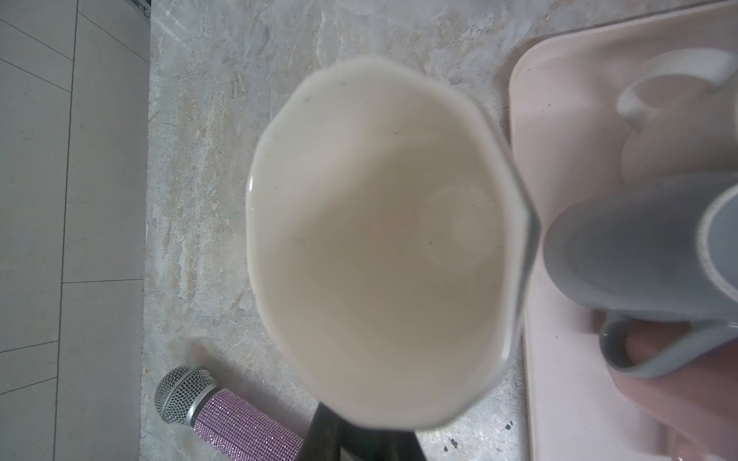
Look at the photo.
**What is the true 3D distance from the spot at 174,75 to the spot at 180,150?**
9.3 cm

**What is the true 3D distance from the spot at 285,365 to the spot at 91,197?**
31.7 cm

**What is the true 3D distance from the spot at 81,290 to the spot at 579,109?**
54.4 cm

